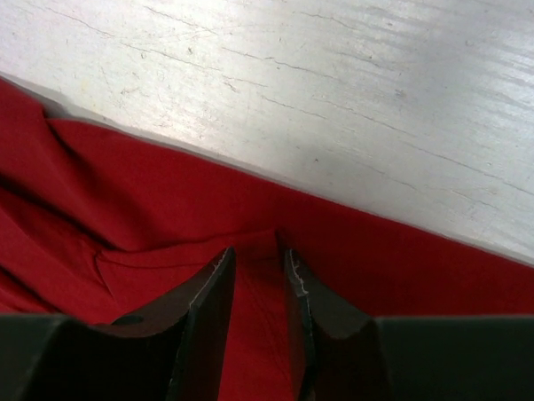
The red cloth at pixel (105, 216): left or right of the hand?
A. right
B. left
B
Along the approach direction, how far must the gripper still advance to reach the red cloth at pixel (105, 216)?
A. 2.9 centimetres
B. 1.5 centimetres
A
